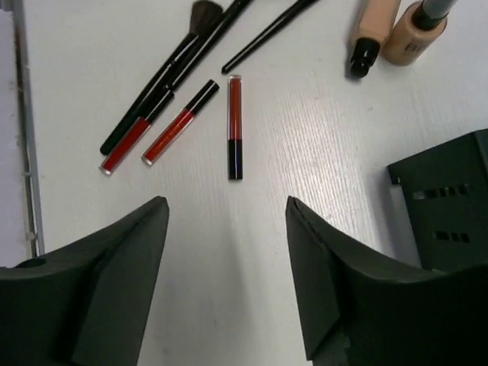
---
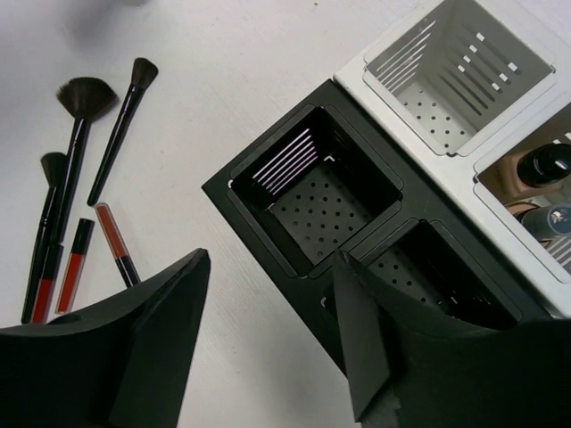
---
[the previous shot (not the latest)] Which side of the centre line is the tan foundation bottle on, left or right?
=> right
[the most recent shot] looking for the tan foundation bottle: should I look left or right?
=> right
